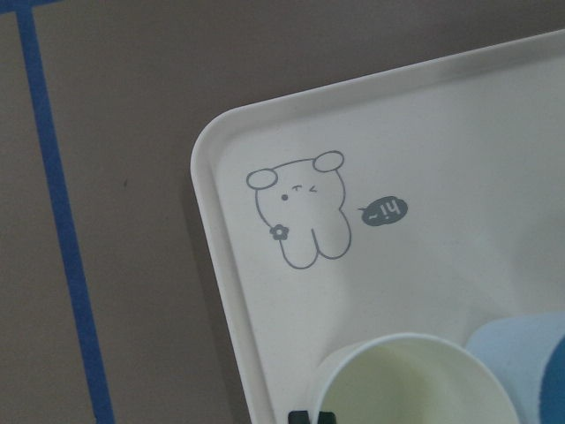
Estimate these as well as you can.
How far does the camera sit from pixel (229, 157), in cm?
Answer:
24.5
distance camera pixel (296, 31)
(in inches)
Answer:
10.4
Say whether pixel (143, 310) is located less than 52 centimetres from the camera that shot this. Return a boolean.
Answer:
true
